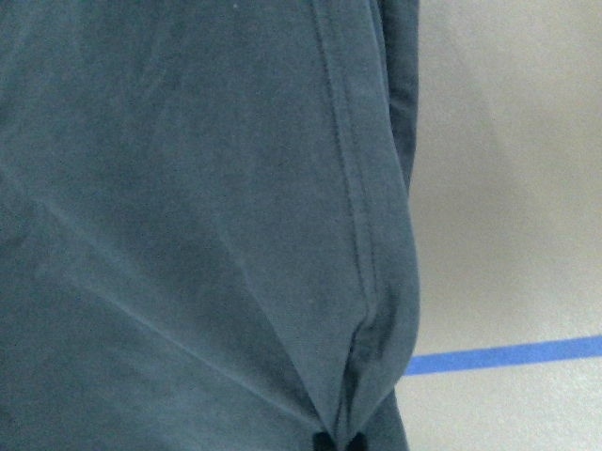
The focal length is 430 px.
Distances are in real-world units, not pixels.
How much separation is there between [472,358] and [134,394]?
0.172 m

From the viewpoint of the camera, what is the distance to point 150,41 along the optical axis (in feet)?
0.646

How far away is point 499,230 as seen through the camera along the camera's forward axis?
19.7 cm

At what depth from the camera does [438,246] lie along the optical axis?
203 mm

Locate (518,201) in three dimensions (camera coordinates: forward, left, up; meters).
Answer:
(0.193, -0.096, 0.010)

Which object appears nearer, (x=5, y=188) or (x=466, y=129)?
(x=466, y=129)

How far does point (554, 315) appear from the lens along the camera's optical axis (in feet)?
0.650

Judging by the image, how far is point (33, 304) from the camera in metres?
0.245

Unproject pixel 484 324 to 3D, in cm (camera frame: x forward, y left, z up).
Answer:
(20.5, -8.6, -4.8)

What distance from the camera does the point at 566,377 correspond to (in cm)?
20.1

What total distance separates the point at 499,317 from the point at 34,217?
0.805 ft

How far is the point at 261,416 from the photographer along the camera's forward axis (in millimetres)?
184

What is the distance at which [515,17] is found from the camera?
0.594 feet

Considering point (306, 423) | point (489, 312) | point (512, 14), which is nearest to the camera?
point (306, 423)

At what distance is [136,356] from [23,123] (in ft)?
0.444

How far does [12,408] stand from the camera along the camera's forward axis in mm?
249

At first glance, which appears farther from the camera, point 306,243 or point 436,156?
point 436,156

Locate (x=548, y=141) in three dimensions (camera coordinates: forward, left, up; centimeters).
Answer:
(18.6, -10.6, 3.6)

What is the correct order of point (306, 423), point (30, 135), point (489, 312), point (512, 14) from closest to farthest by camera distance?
1. point (306, 423)
2. point (512, 14)
3. point (489, 312)
4. point (30, 135)

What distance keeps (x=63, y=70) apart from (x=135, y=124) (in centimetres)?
4.8

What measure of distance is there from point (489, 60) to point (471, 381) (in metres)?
0.149

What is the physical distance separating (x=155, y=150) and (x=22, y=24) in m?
0.096

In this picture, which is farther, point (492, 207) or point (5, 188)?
point (5, 188)
